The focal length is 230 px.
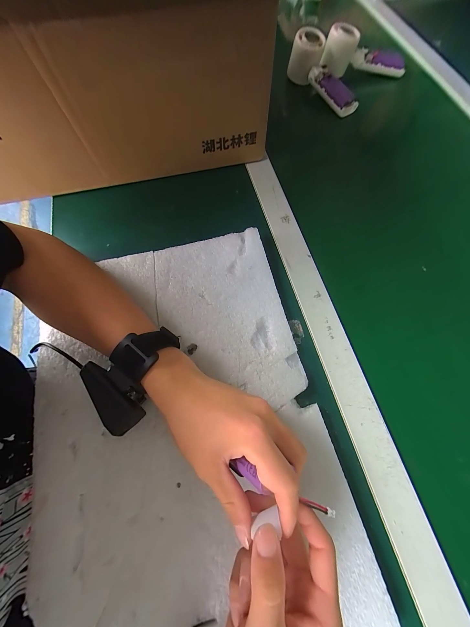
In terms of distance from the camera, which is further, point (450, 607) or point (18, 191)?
point (18, 191)

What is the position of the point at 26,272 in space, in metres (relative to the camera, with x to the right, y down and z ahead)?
(-0.193, -0.037, 0.210)

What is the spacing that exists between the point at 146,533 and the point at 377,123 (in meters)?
1.287

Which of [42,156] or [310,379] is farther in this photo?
[42,156]

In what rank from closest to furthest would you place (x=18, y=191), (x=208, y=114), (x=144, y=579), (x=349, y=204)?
(x=144, y=579)
(x=208, y=114)
(x=18, y=191)
(x=349, y=204)

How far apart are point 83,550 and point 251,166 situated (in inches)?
19.35

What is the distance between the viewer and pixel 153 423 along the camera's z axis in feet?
0.744

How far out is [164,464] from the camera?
216mm

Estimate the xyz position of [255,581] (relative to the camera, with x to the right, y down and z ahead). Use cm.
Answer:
(1.2, 16.1, 13.6)

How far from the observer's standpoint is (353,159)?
1.016 meters

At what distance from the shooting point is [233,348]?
0.834ft

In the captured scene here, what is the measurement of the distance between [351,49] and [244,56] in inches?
13.84

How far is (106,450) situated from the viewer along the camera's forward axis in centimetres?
21.8

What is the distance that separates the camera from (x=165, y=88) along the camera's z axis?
0.203 m

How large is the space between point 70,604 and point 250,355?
24.6 centimetres

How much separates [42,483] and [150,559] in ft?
0.389

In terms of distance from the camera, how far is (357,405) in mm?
244

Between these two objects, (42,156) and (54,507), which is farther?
(42,156)

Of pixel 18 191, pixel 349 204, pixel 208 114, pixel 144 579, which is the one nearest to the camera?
pixel 144 579

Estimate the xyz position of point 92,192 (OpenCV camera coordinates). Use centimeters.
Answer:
(-21.5, -18.2, 34.3)

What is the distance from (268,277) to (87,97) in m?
0.285

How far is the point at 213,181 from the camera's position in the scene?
1.157 feet

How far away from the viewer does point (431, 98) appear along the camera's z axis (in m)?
0.758
